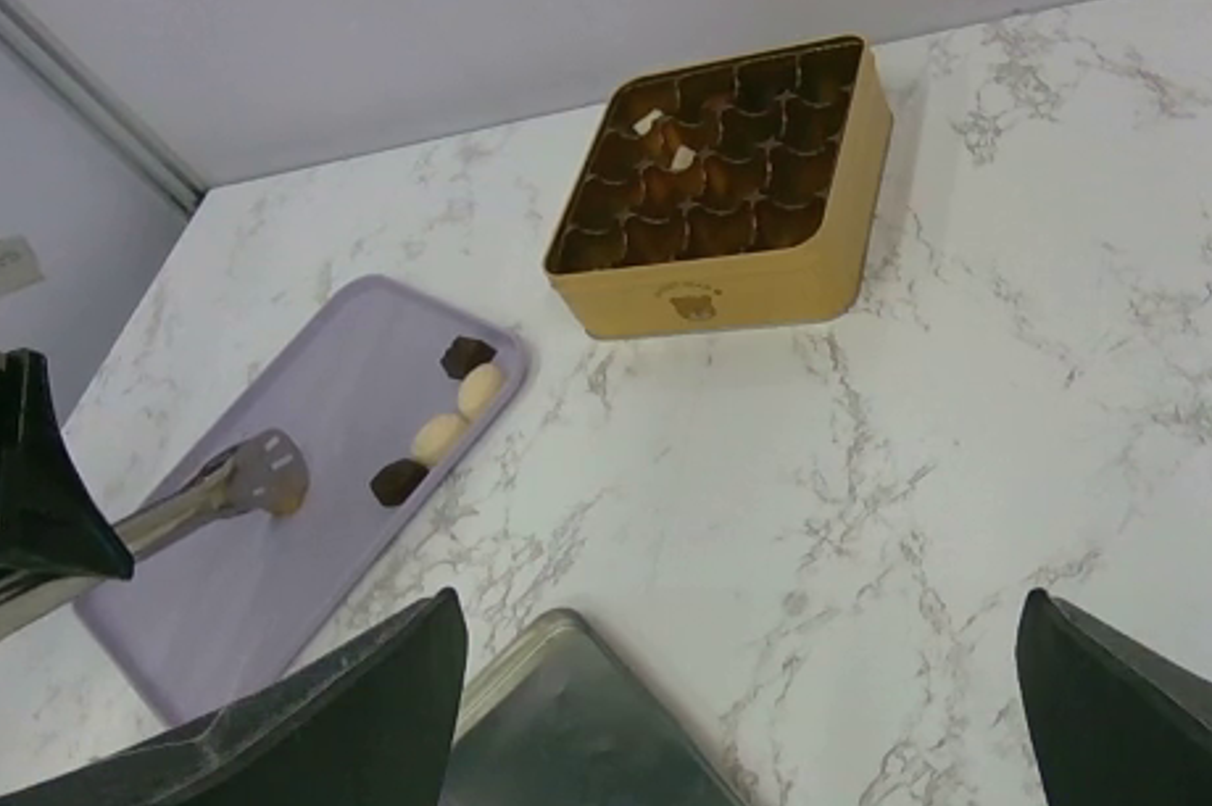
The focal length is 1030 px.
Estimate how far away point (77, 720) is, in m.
0.64
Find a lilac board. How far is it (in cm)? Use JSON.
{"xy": [212, 620], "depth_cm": 63.5}
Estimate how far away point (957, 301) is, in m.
0.56
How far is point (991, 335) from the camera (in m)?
0.53
